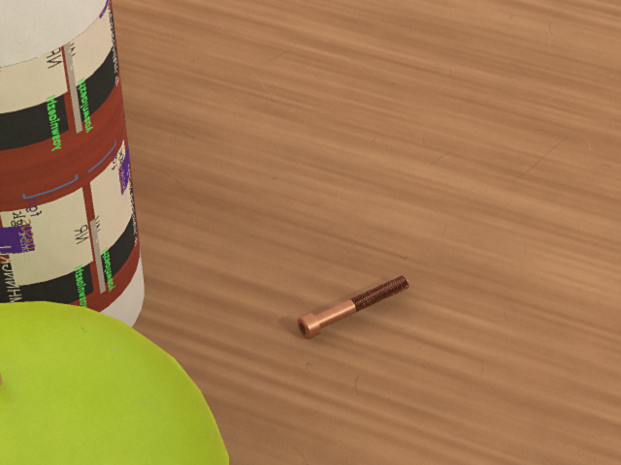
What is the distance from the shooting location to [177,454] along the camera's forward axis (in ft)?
0.774

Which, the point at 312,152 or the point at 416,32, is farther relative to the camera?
the point at 416,32

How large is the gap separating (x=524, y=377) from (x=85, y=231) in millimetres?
115

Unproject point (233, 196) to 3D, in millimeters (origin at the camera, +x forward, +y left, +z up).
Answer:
(378, 22, 10)

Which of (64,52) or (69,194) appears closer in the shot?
(64,52)

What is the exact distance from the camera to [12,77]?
0.266 m

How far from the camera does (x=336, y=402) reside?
32.3cm

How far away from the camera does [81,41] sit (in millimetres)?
273

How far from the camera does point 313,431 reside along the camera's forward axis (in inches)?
12.46

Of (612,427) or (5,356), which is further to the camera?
(612,427)

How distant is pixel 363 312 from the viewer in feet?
1.132

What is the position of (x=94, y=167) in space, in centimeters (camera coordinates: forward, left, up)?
(29.6, 4.9, 1.5)

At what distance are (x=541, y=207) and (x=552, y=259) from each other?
0.021 meters

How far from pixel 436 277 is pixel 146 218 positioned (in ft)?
0.274

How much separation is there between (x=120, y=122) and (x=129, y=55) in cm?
12.8

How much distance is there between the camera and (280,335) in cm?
33.9

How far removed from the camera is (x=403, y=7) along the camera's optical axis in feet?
1.470

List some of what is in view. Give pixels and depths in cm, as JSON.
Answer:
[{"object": "bolt", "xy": [349, 307], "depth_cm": 34.0}]
